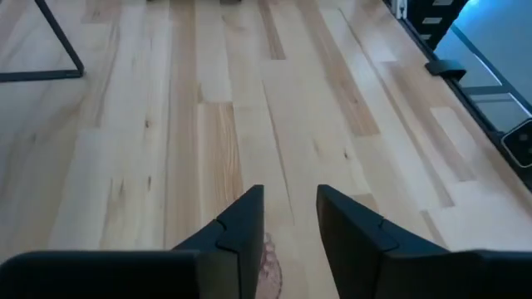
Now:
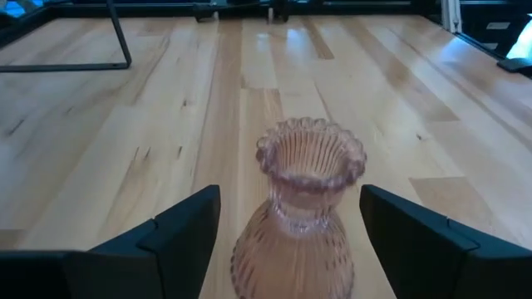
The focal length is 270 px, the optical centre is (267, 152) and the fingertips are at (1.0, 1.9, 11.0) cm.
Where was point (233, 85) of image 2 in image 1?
[191, 98]
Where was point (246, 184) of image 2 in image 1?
[208, 216]
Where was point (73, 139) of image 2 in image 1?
[49, 173]
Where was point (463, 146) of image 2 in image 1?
[377, 163]
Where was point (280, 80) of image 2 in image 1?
[234, 90]
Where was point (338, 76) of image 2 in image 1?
[287, 83]
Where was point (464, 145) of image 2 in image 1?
[378, 162]
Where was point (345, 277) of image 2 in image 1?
[275, 284]
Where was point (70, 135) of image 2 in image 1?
[44, 169]
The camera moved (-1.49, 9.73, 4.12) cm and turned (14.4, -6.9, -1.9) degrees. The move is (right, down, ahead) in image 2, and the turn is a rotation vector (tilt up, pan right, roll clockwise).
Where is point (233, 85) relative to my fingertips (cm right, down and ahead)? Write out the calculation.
In image 1: (191, 98)
Lens distortion: small
Without the rotation = (191, 98) rotated by (-14.4, 6.9, 1.9) degrees = (227, 165)
Shift in y = 165 - 85 = 80 px
Pixels from centre = 165 - 152 = 13 px
Depth = (focal length * move down - pixels from centre * move ahead) / shift = (270 * 9.73 - 13 * 4.12) / 80 = (2627.1 - 53.56) / 80 = 2573.54 / 80 = 32.2 cm
Right of the camera = (x - centre x) * depth / focal length = (233 - 267) * 32.2 / 270 = -4.1 cm
Down from the camera = (y - centre y) * depth / focal length = (85 - 152) * 32.2 / 270 = -8.0 cm
From the fingertips = (right, down, depth) - fingertips = (-4.1, -8.0, 32.2) - (1.0, 1.9, 11.0) = (-5.1, -9.9, 21.2) cm
Would the fingertips close on that exact spot? no
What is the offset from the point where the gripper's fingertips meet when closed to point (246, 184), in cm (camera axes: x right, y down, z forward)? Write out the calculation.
In image 1: (208, 216)
Lens distortion: small
Without the rotation = (208, 216) rotated by (-14.4, 6.9, 1.9) degrees = (234, 290)
Shift in y = 290 - 184 = 106 px
Pixels from centre = 290 - 152 = 138 px
Depth = (focal length * move down - pixels from centre * move ahead) / shift = (270 * 9.73 - 138 * 4.12) / 106 = (2627.1 - 568.56) / 106 = 2058.54 / 106 = 19.4 cm
Right of the camera = (x - centre x) * depth / focal length = (246 - 267) * 19.4 / 270 = -1.5 cm
Down from the camera = (y - centre y) * depth / focal length = (184 - 152) * 19.4 / 270 = 2.3 cm
From the fingertips = (right, down, depth) - fingertips = (-1.5, 2.3, 19.4) - (1.0, 1.9, 11.0) = (-2.5, 0.4, 8.4) cm
Would the fingertips close on that exact spot? no
